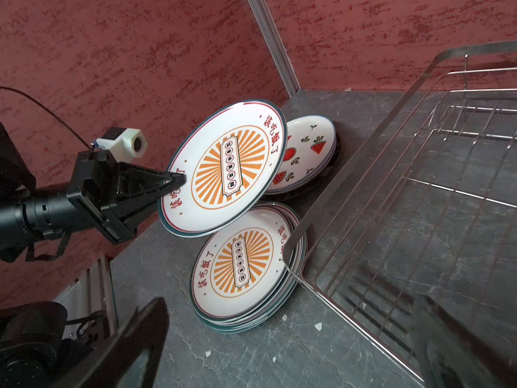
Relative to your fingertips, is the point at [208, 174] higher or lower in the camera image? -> Higher
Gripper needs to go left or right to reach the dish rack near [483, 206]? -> Right
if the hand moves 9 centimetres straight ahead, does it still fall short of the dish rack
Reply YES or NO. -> YES
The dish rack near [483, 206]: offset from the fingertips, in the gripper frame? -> Right by 24.6 centimetres / down by 8.7 centimetres / forward by 20.0 centimetres
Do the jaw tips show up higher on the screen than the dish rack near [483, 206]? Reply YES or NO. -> NO
